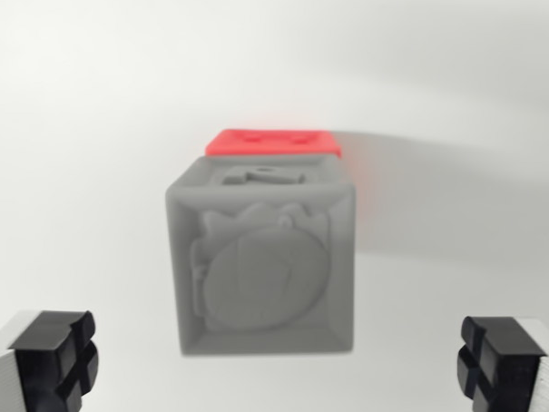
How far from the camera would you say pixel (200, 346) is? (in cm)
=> Roughly 14.3 cm.
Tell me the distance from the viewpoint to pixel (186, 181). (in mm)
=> It's 141 mm away.
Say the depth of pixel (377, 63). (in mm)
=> Depth: 217 mm.
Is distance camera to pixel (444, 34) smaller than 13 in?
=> Yes
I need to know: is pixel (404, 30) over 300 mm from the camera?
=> No
